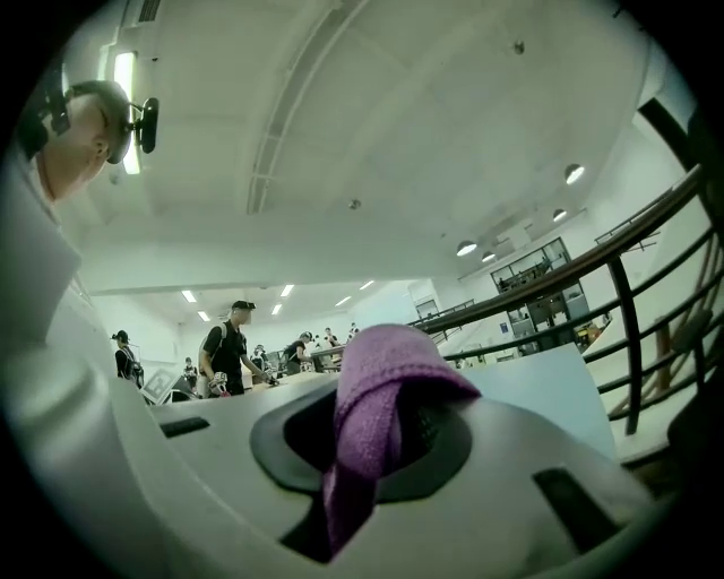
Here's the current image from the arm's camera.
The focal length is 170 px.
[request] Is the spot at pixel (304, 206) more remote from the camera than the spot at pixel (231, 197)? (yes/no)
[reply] Yes.
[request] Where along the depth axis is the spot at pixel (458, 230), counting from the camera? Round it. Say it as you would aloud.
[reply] Four hundred forty-four centimetres.
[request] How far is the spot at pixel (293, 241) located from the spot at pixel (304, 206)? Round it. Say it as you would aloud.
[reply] Seventy-five centimetres.
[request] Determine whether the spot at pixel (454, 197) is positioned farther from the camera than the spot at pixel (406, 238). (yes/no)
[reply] No.
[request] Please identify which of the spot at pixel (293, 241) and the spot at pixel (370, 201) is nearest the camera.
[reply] The spot at pixel (293, 241).
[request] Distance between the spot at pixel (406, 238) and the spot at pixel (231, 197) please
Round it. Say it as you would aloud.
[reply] Three hundred ninety-three centimetres.
